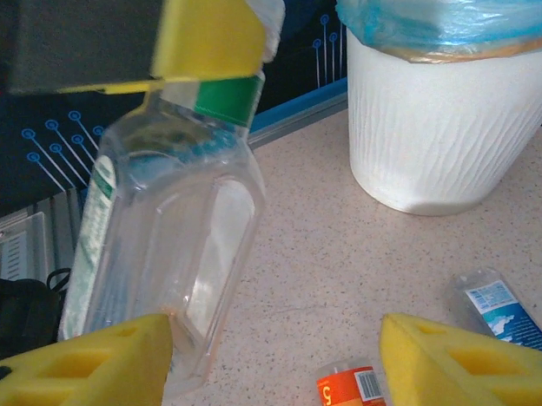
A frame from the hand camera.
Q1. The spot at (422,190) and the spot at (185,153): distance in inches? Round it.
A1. 15 in

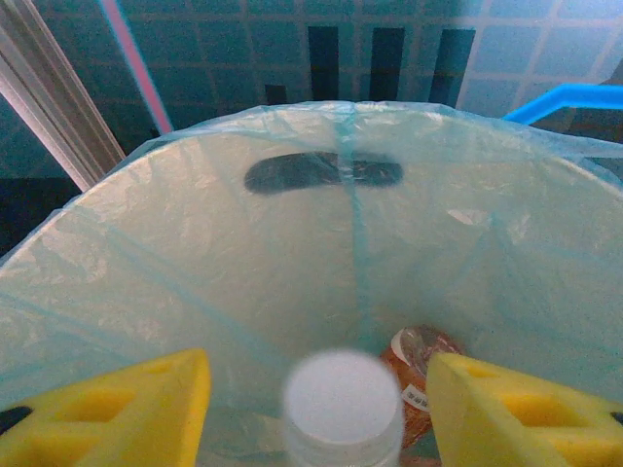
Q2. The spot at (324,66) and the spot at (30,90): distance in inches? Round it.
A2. 9 in

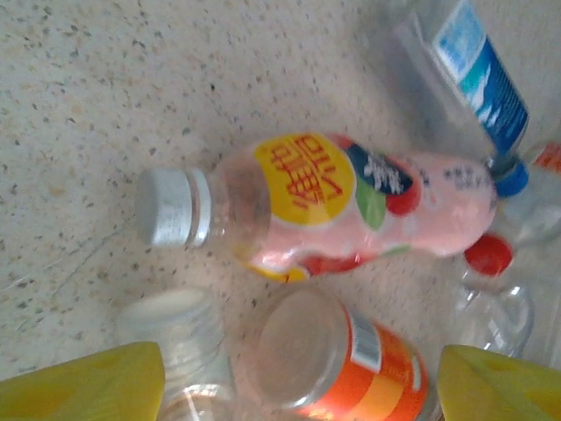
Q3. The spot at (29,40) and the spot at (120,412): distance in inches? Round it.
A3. 6 in

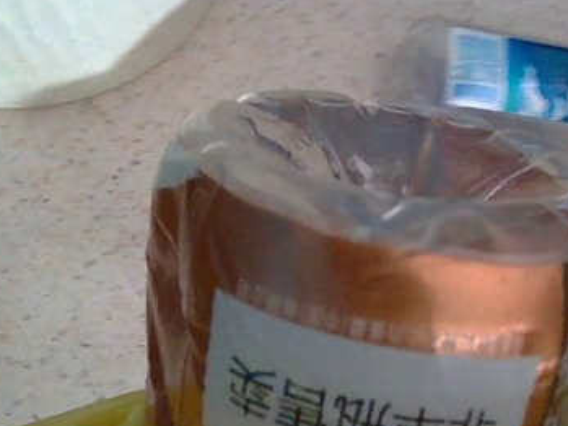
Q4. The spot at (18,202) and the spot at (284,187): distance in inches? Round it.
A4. 12 in

